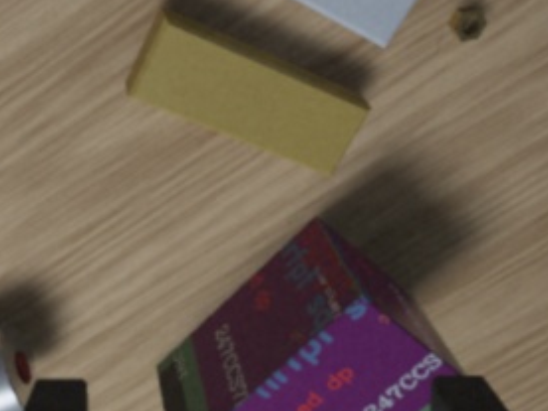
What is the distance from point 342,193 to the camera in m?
0.277

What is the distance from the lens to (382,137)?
0.270 meters

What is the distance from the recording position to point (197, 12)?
0.760 feet

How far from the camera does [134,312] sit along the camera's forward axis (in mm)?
280

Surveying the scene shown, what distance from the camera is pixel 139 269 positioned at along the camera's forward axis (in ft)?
0.891

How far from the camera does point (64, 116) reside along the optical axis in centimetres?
23.7

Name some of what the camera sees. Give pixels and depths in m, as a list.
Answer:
- block [245,92]: 0.233 m
- box [300,378]: 0.247 m

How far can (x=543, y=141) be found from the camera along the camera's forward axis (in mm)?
287
